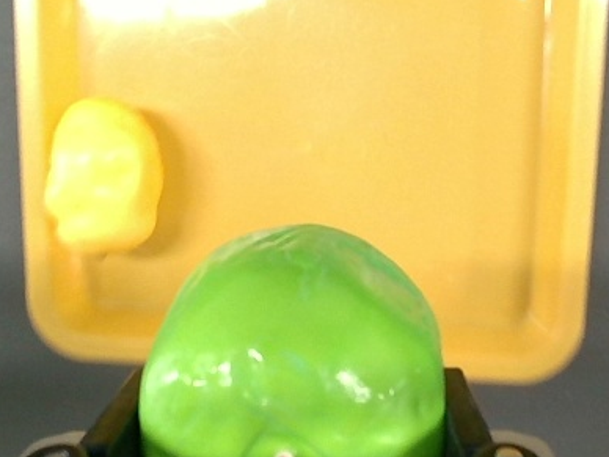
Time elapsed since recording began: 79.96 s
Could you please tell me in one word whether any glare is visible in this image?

Yes

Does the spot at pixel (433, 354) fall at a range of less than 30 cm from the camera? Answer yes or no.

yes

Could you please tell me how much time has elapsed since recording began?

79.96 s

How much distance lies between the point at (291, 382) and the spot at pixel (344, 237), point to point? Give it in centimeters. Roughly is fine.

4 cm

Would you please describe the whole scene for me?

A glossy green, rounded object sits between dark gripper parts at the bottom of the view. Behind it is a yellow-orange tray on a dark grey surface, with a smaller lumpy yellow object near the tray's left side.

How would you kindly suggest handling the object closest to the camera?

Grip it gently but securely.

